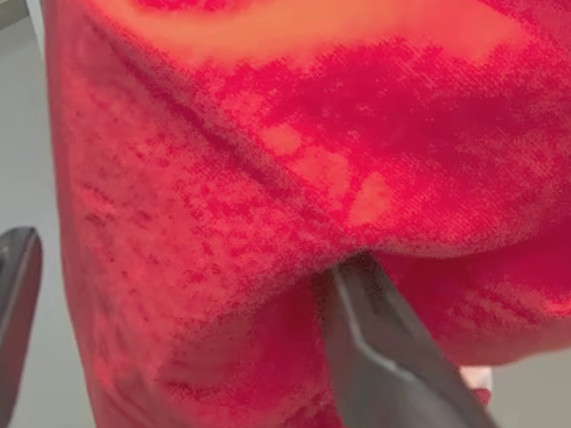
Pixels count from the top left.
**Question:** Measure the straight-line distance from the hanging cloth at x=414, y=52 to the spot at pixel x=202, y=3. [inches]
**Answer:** Roughly 1.1 in.

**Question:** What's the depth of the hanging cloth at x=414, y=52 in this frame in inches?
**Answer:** 3.3 in or so.

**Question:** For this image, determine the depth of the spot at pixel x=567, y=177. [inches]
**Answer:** 3.8 in from the camera.

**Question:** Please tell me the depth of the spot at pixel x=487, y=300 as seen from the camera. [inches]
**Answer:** I'd say 4.0 in.

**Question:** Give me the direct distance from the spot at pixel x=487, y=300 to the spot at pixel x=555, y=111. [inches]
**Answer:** 1.1 in

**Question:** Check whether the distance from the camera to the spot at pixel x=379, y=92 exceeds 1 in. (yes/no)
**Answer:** Yes.

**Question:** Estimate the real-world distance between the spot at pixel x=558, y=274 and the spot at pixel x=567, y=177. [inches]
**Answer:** Looks like 0.6 in.

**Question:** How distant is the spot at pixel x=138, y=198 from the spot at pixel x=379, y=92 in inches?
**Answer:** About 1.4 in apart.

